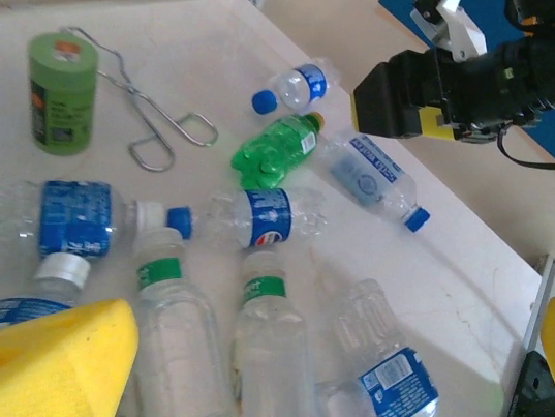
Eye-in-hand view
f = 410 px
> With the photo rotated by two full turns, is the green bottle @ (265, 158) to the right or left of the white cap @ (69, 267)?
right
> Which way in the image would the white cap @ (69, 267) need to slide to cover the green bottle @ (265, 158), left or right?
right
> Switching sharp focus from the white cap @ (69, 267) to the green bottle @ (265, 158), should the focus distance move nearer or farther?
farther
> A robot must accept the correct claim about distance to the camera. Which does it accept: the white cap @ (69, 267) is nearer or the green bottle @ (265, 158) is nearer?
the white cap is nearer
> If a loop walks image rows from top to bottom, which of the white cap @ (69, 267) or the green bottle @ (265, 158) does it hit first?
the green bottle
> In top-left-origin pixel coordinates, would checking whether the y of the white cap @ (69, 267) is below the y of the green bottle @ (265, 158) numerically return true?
no
